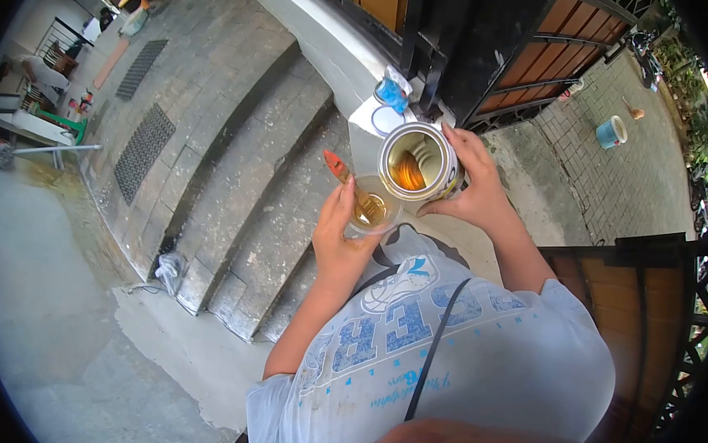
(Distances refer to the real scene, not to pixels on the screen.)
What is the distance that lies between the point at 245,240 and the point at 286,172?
418 mm

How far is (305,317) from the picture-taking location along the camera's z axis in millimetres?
368

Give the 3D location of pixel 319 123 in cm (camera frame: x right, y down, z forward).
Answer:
(-17.6, -50.2, 120.8)

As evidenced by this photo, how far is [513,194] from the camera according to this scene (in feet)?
5.360

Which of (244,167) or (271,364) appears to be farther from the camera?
(244,167)

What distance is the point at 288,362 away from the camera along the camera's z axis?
0.363 metres

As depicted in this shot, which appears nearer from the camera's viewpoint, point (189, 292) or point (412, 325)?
point (412, 325)

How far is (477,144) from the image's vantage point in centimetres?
30.0

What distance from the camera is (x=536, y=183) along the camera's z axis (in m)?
1.704

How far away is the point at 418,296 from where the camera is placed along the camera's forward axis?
289 millimetres

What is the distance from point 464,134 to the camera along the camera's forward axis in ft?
1.020

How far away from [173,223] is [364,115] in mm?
1046

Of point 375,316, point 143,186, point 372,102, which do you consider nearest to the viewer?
point 375,316

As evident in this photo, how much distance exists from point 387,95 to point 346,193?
0.425m

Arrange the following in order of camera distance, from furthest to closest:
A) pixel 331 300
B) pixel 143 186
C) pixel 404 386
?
pixel 143 186
pixel 331 300
pixel 404 386

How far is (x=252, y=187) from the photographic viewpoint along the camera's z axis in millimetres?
1086

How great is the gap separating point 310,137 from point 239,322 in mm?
1066

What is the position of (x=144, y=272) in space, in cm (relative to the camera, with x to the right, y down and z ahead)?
(-111.4, 28.6, 97.5)

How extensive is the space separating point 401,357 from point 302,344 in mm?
207

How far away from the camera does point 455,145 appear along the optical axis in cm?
28.9

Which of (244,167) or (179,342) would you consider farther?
(244,167)

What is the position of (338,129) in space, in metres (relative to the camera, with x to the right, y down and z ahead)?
(-0.077, -0.467, 1.218)

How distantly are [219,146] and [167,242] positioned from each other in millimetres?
564
